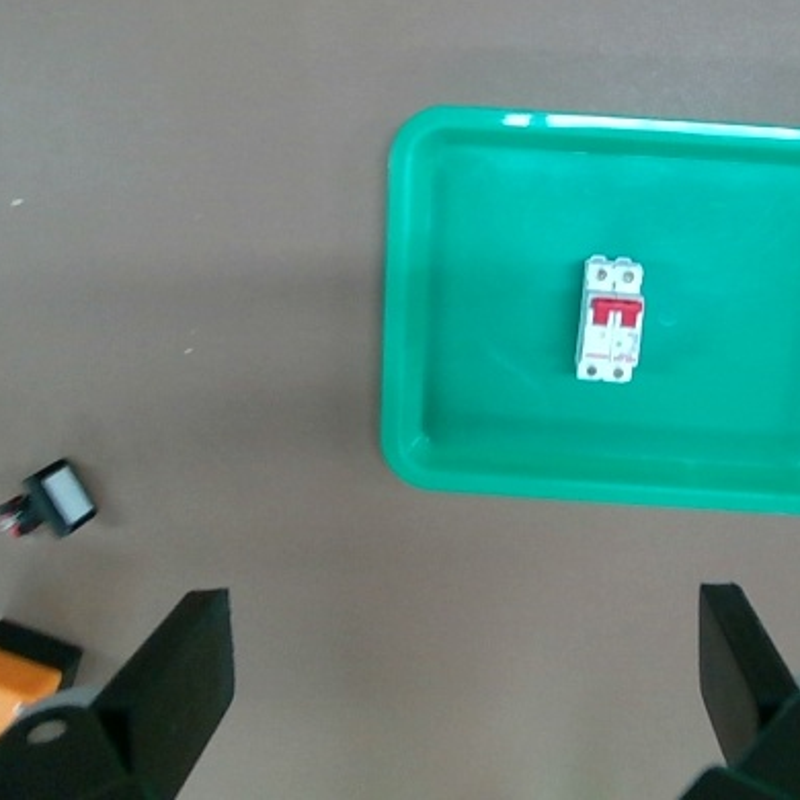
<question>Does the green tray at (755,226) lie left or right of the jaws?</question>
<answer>Going by the photo, right.</answer>
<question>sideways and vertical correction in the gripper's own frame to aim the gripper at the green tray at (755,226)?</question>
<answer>It's 17.7 centimeters right and 7.3 centimeters up.</answer>
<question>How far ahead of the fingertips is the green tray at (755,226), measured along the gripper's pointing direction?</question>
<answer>Close to 38.9 centimeters.</answer>
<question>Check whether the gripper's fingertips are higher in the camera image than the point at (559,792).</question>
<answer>Yes.</answer>
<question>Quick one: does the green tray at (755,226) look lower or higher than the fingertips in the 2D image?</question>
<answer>In the 2D image, the green tray at (755,226) appears higher than the fingertips.</answer>
